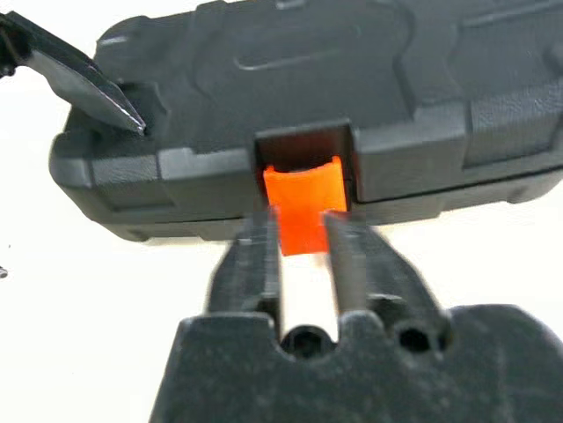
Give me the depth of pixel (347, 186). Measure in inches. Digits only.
5.3
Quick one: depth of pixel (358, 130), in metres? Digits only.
0.115
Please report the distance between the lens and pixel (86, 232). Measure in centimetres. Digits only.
21.3
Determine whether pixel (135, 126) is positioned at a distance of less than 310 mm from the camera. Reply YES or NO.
YES
